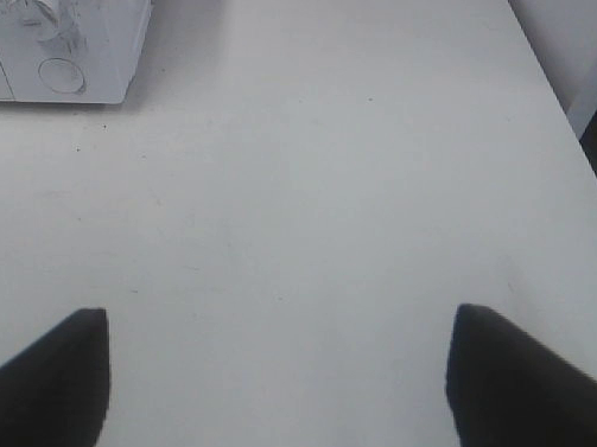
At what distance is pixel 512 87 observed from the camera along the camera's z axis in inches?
22.82

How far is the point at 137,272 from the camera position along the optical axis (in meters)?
0.420

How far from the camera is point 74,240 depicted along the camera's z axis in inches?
17.13

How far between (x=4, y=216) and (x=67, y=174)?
57mm

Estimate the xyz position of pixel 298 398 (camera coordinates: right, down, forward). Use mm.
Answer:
(0, 106, 366)

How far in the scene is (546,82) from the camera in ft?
1.927

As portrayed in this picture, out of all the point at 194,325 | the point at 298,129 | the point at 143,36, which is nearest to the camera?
the point at 194,325

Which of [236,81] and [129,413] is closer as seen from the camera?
[129,413]

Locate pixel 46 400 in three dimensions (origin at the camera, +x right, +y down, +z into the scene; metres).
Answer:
(-0.038, 0.026, 0.089)

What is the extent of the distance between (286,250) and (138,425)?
0.155 m

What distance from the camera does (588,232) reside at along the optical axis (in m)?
0.465

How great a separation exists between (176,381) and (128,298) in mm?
71

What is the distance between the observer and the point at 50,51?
464 millimetres

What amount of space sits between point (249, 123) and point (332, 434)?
28.0 centimetres

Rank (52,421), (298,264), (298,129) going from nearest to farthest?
(52,421) → (298,264) → (298,129)

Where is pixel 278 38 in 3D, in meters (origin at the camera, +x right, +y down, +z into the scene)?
(-0.021, -0.194, 0.611)

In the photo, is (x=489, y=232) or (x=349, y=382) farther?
(x=489, y=232)

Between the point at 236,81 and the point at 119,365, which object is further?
the point at 236,81

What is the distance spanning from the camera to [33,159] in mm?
485

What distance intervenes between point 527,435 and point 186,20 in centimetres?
60.6

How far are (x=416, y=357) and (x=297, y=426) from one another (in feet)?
0.291

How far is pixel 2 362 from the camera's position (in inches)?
14.74

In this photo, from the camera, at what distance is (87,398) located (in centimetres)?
10.6
